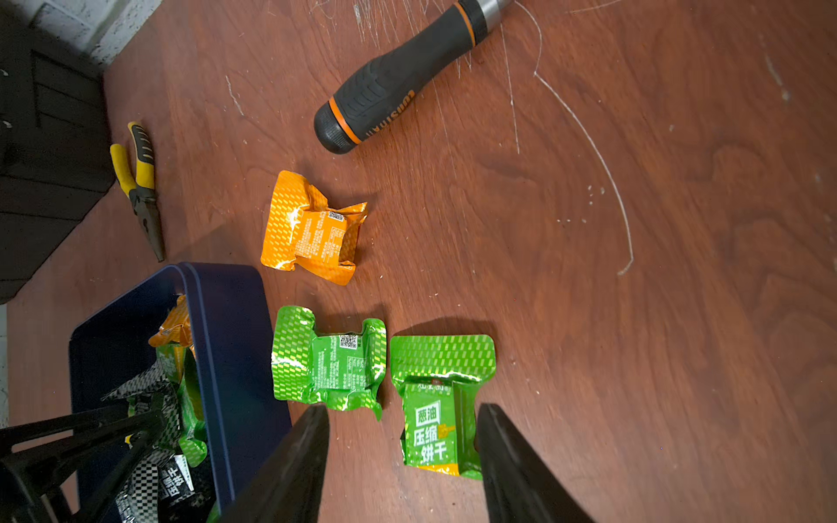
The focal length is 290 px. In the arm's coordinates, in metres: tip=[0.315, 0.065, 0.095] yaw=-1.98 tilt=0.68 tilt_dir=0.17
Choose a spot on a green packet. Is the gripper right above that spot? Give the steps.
Green packet: pixel (437, 407)
Where the gripper would land: (462, 370)
Error right in the image ~ -0.013 m
Error up in the image ~ -0.019 m
Image right, in the arm's axes = (cos(yaw), sin(yaw)) = (cos(-1.98), sin(-1.98)) = (-0.398, -0.917)
Image up, in the arm's axes = (-sin(yaw), cos(yaw)) = (0.917, -0.398)
Move = error right * image right + error up * image up = -0.013 * (-0.398, -0.917) + (-0.019) * (0.917, -0.398) = (-0.012, 0.019) m
Goal = tip + move = (0.315, 0.065) + (-0.012, 0.019) = (0.303, 0.084) m
Length of the move = sqrt((-0.012)**2 + 0.019**2) = 0.022 m
Lined up (within 0.02 m)? 0.022 >= 0.02, so no
